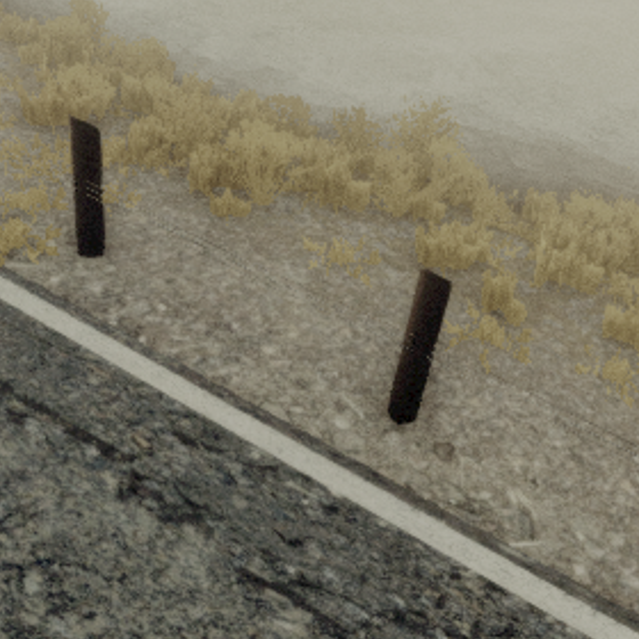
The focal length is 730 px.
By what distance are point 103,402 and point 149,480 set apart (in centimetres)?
61

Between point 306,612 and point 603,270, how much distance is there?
3770 millimetres

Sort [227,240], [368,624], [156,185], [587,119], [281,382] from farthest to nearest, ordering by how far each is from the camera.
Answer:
[587,119]
[156,185]
[227,240]
[281,382]
[368,624]

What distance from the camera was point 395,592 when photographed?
130 inches

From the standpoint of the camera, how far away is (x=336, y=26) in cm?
1241

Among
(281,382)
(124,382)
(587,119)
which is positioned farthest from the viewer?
(587,119)

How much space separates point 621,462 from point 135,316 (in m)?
3.17

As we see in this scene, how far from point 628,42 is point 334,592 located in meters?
15.2

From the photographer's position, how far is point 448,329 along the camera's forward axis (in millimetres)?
5190

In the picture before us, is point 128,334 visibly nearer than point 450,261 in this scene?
Yes

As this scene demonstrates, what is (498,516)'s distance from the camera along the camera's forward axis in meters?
3.87

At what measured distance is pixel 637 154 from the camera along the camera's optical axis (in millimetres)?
9211

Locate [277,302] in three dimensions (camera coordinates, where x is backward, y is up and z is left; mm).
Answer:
(-5204, 141, 282)

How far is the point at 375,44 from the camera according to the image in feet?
38.8

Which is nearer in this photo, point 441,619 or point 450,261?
point 441,619

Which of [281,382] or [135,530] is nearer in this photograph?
[135,530]

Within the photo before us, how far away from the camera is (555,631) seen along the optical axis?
10.6 ft

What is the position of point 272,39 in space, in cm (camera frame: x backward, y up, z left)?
(-1115, 439, 70)

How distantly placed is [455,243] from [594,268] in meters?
1.13

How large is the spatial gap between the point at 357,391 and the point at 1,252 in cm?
270

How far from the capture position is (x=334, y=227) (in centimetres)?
616

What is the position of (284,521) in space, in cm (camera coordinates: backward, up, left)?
(-352, -93, 15)

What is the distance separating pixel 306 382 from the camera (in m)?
4.56
